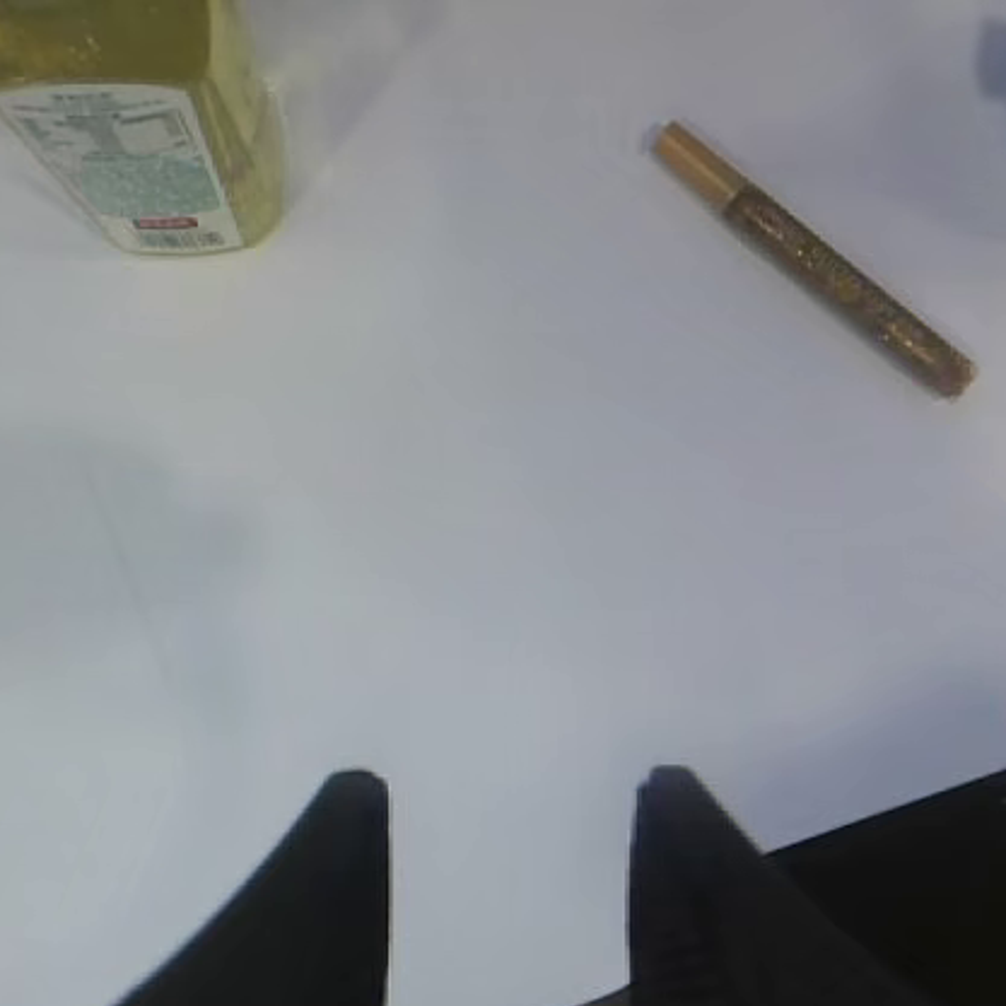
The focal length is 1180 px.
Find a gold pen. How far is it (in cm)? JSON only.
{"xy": [741, 203], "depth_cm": 38.5}
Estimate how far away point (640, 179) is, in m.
0.399
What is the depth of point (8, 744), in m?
0.382
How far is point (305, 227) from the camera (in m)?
0.394
